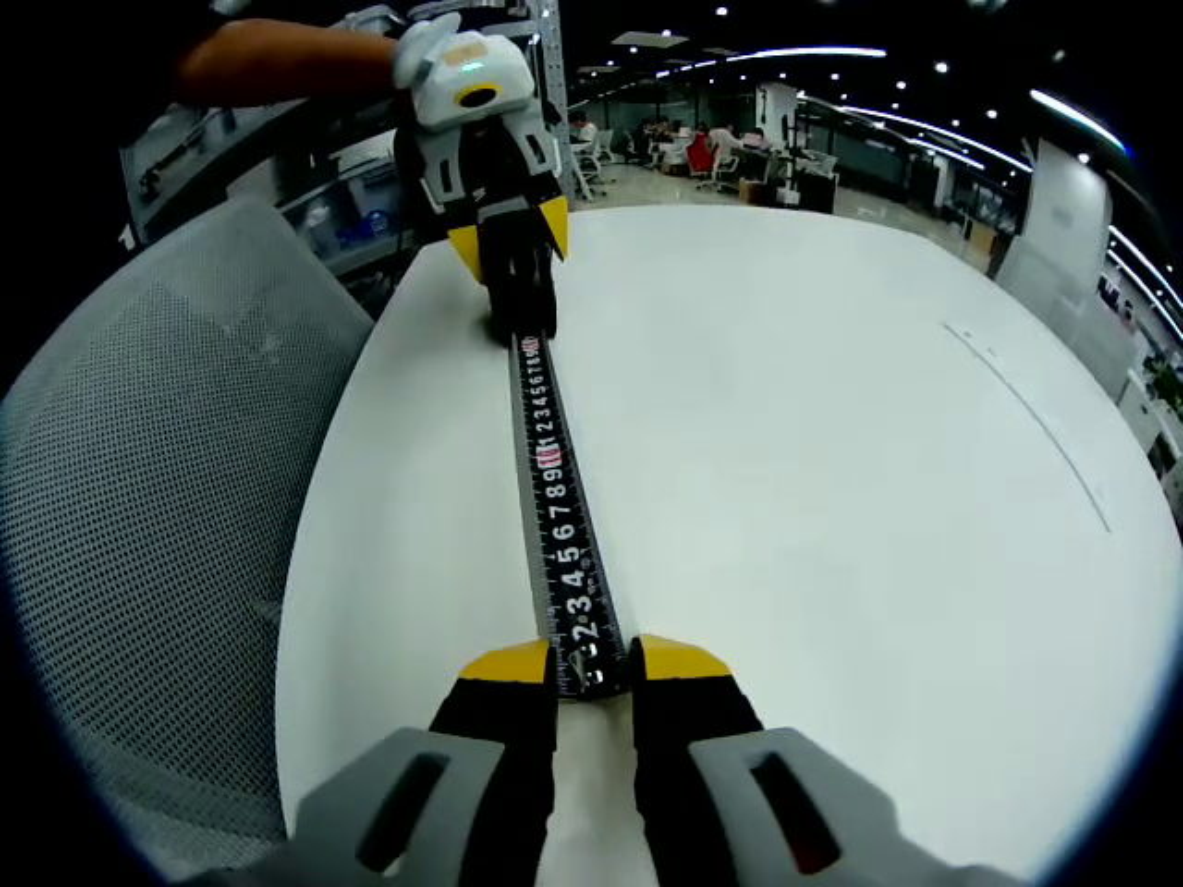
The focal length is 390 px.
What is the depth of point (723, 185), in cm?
367.7
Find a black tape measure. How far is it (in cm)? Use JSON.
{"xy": [573, 595], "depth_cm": 13.0}
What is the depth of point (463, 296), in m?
0.34
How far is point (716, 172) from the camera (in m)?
3.59
